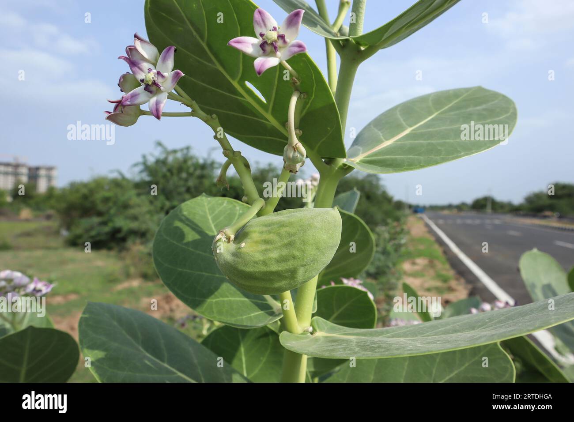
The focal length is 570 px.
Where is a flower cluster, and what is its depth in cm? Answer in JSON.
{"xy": [145, 82], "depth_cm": 38.9}
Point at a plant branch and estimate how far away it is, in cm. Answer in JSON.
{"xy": [223, 143], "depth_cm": 39.2}
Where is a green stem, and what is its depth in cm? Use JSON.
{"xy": [289, 356], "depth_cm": 47.3}
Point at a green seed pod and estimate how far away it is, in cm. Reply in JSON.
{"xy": [279, 249], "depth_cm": 35.4}
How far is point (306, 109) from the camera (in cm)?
41.9
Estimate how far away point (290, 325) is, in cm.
45.8
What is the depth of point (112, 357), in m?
0.512
